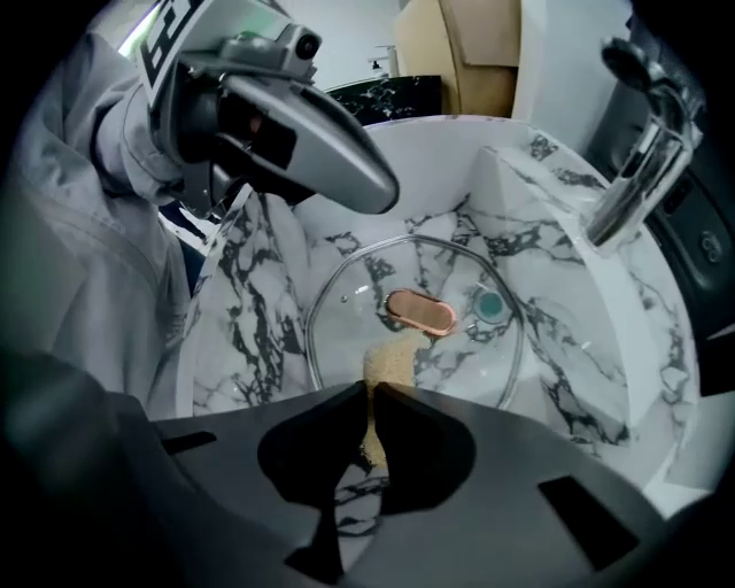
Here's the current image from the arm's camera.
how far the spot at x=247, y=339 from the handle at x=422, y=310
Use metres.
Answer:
0.167 m
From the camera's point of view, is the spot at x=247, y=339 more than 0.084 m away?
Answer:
yep
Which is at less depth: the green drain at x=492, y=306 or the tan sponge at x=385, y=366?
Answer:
the tan sponge
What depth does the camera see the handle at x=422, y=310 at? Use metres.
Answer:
0.165 m
